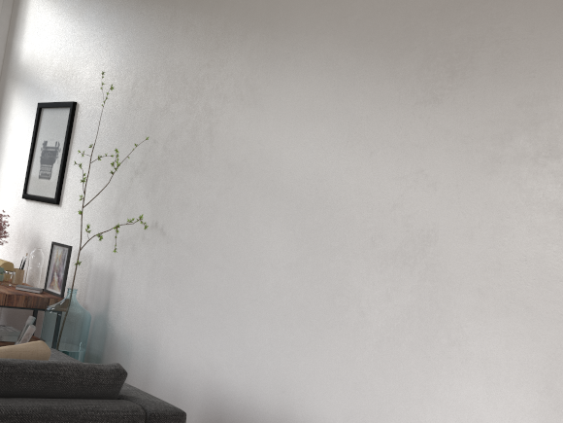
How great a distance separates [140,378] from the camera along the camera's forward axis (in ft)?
17.8

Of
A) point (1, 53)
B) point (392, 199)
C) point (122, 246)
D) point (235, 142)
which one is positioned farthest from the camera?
point (1, 53)

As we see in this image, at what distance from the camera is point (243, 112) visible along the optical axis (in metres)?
5.04

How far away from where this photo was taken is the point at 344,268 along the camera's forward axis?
4273 millimetres

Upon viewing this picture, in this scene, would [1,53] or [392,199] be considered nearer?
[392,199]

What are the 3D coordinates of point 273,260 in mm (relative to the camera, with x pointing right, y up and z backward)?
(-47, -262, -4660)

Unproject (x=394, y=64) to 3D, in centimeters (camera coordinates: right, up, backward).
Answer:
(54, 71, -422)

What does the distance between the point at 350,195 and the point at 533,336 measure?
3.90 ft

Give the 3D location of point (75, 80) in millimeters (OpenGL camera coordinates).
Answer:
(-1624, 1034, -6665)

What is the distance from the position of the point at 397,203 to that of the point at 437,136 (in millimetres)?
360

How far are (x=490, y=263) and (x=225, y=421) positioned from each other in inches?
73.0

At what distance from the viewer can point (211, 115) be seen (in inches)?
207

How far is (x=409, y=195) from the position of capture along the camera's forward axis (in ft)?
13.3

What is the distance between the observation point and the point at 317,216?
4.46 meters

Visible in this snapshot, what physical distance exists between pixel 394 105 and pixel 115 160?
2.19 metres

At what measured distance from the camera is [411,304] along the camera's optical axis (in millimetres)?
3940

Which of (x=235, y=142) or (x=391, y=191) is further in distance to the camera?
(x=235, y=142)

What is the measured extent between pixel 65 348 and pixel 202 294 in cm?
111

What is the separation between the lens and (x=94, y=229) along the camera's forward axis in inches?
241

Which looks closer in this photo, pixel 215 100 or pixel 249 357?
pixel 249 357

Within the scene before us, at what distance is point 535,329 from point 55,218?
416 centimetres

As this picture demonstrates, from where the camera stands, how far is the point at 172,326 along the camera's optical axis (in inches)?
207

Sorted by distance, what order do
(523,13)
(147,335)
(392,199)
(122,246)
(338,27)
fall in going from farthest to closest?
(122,246) → (147,335) → (338,27) → (392,199) → (523,13)
